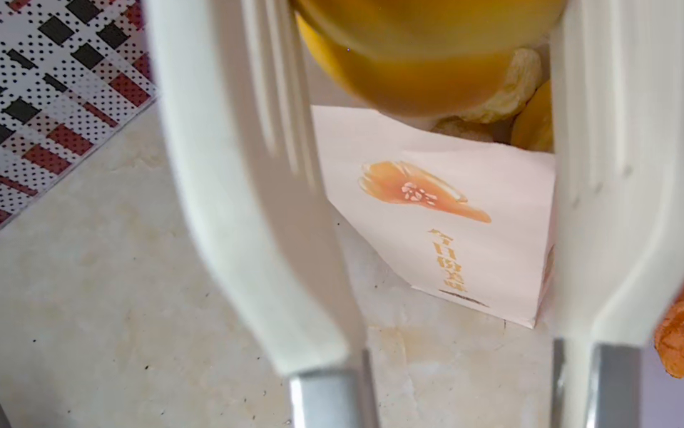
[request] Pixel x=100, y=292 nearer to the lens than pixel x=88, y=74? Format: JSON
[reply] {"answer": true}
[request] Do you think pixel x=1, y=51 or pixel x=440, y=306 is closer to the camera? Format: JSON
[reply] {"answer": "pixel x=440, y=306"}
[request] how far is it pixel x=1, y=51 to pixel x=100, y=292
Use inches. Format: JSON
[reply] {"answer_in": 9}
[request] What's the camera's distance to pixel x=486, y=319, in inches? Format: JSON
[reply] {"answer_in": 14}
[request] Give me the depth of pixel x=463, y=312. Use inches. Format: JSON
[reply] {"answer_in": 15}
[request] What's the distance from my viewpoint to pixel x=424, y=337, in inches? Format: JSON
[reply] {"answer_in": 15}
